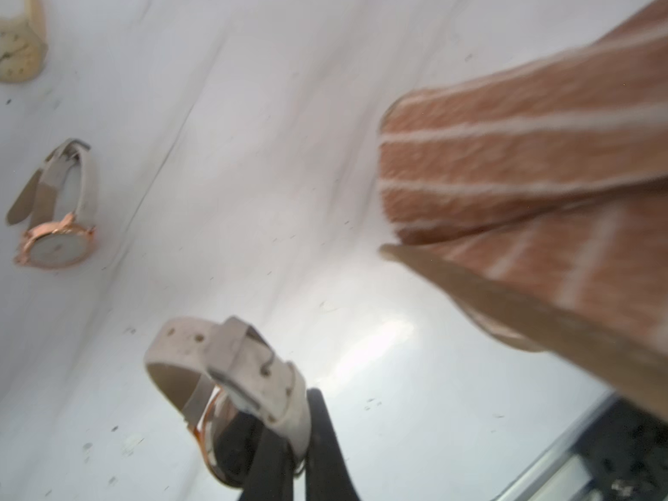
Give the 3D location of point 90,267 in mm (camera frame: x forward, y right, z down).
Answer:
(155, -140, 9)

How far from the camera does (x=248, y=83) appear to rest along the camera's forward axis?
174 millimetres

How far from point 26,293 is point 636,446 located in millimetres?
408

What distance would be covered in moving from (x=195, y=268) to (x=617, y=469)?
32.0cm

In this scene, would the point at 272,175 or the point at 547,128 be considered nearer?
the point at 547,128

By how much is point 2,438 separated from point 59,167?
144 mm

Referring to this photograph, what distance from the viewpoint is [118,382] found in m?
0.16

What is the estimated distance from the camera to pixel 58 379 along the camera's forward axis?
152mm

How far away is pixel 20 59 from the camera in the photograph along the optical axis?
14.3 cm

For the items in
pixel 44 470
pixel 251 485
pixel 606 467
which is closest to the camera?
pixel 251 485

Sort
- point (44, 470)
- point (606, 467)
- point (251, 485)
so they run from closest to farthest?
1. point (251, 485)
2. point (44, 470)
3. point (606, 467)

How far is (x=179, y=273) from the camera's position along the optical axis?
166mm

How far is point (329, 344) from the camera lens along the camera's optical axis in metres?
0.19

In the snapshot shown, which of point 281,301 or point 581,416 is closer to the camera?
point 281,301

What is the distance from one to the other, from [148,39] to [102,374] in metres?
0.19

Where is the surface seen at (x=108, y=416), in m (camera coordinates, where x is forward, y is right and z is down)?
(0.158, -0.131, 0.090)

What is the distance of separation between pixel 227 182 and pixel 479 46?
0.20m

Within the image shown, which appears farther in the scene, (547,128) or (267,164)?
(267,164)

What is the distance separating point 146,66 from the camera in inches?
6.31

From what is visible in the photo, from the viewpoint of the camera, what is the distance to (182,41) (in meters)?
0.17

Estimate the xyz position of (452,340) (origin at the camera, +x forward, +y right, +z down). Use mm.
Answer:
(208, 80, 58)

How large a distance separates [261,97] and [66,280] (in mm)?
152

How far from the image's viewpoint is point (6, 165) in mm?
144
